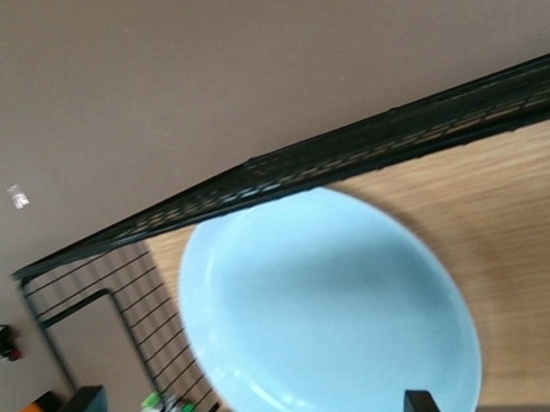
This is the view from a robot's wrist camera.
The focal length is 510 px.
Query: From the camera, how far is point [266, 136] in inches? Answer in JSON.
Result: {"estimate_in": 18.2}
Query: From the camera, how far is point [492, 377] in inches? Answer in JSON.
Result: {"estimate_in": 9.7}
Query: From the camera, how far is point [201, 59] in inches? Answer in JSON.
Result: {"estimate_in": 18.5}
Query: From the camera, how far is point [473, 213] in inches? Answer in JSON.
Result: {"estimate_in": 8.9}
